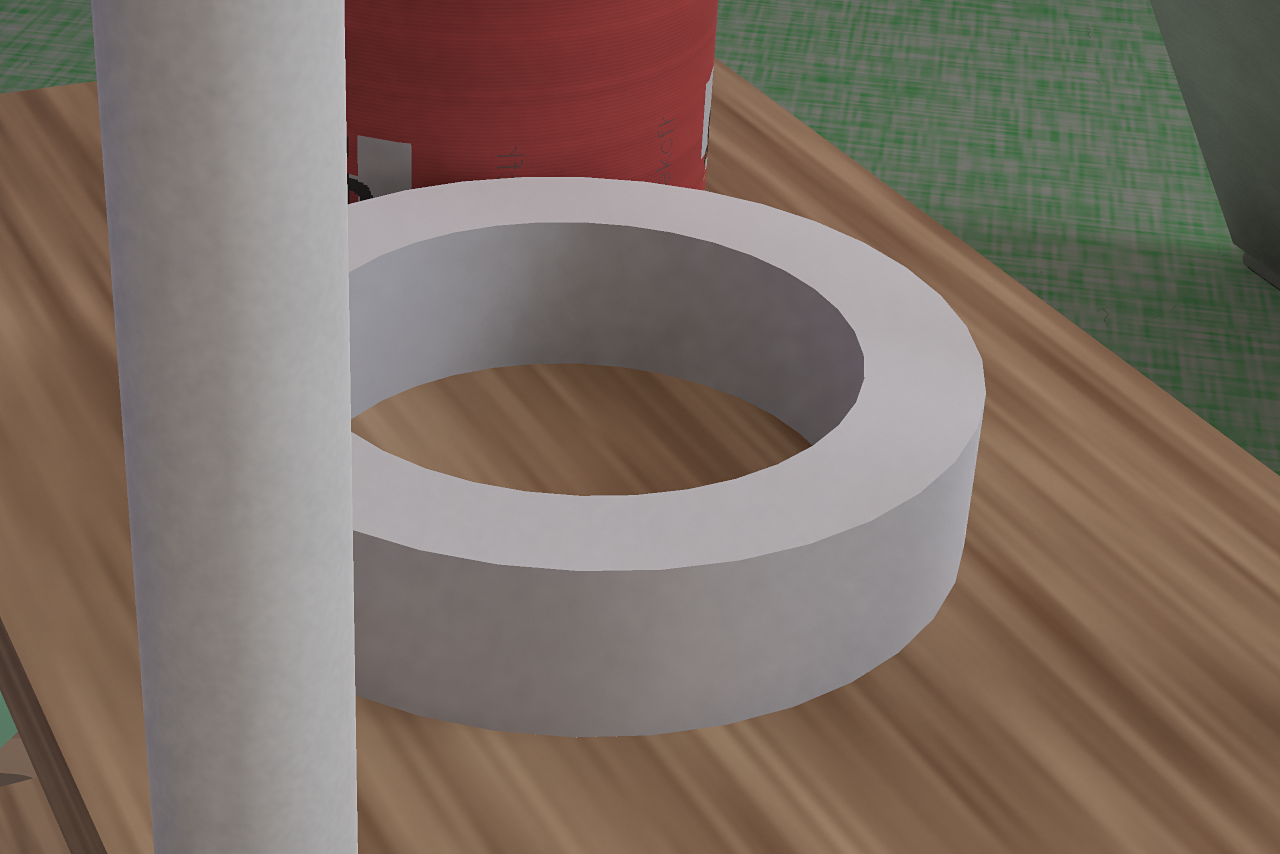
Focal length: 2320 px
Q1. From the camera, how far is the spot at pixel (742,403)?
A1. Close to 349 mm.

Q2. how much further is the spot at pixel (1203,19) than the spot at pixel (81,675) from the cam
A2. That's about 431 mm.

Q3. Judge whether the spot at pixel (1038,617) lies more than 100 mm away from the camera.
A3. Yes

